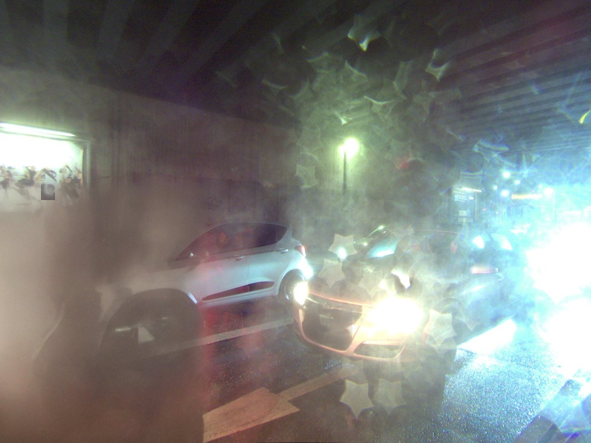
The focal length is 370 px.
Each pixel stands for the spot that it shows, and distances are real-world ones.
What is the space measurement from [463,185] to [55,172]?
71.4 feet

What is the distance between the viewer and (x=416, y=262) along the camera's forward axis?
529 cm

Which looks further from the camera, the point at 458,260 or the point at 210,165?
the point at 210,165

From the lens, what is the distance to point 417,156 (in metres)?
21.0

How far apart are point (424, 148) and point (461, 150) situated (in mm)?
2306

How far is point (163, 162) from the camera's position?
11.1 m

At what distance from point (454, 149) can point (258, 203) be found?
1306cm

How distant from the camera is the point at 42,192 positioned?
9.07 meters

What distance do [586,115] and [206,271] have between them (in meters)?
15.5

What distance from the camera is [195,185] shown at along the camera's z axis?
11856 millimetres

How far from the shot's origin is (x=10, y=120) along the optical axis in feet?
28.6

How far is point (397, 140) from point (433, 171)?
4.65 metres

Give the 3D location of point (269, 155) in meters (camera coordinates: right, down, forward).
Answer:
(-0.96, -2.38, 13.76)

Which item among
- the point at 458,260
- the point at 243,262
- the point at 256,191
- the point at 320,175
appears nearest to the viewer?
the point at 458,260

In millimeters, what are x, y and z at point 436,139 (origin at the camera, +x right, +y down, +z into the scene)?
(6987, -3926, 18051)

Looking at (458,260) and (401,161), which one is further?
(401,161)

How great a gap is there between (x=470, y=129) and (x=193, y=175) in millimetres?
12188

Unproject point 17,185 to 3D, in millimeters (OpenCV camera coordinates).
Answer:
(-6564, -829, 8766)

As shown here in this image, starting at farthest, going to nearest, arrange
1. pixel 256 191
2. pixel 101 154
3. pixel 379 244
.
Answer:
1. pixel 256 191
2. pixel 101 154
3. pixel 379 244

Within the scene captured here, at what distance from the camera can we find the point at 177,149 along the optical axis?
11.4 metres

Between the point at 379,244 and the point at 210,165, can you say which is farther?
the point at 210,165

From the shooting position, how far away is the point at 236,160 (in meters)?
12.9

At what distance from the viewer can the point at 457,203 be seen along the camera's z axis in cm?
2383
